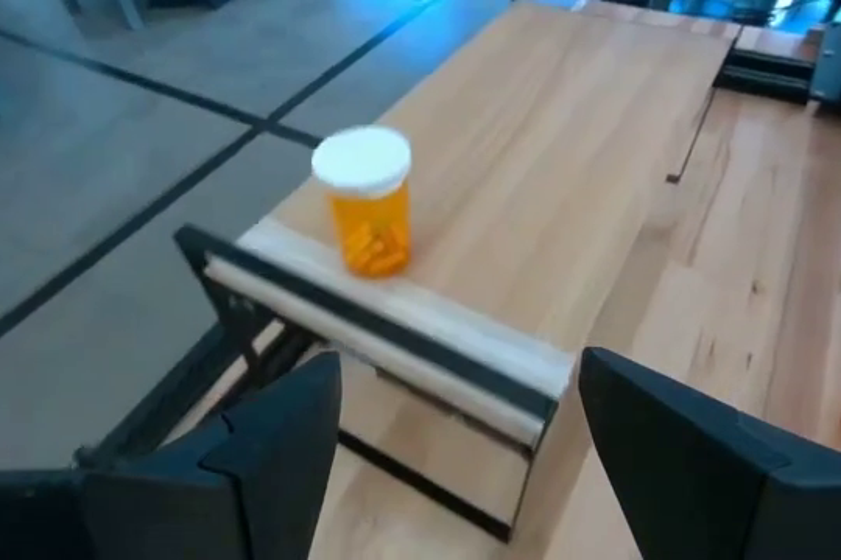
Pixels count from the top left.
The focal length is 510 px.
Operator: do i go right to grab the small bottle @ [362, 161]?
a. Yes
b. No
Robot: b
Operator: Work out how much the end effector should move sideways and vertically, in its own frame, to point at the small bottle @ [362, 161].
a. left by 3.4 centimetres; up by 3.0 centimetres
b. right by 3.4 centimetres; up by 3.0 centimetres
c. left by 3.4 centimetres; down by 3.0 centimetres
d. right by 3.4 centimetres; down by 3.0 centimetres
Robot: a
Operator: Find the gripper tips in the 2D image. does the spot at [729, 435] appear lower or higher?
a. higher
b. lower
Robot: b
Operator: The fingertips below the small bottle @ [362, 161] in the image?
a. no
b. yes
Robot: b
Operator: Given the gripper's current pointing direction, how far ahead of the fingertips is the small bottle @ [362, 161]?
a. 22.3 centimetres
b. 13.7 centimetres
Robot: b
